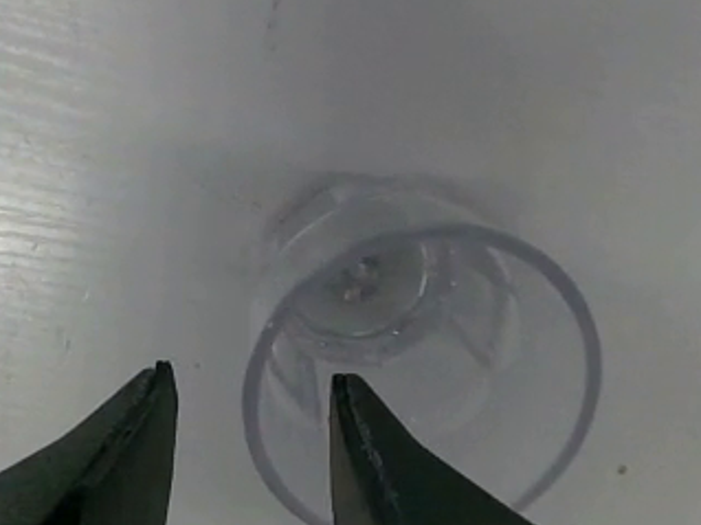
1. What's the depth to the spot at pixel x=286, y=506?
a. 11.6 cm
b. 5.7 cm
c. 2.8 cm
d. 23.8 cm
d. 23.8 cm
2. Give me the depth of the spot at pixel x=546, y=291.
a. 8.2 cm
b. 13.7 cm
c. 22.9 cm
c. 22.9 cm
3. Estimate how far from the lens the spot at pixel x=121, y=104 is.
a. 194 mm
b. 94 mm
a. 194 mm
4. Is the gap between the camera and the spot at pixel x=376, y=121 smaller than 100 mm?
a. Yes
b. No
b. No
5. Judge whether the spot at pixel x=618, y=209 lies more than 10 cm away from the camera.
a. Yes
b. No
a. Yes
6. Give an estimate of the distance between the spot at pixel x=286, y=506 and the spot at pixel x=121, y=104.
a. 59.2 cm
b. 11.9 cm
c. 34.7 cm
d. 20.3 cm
b. 11.9 cm
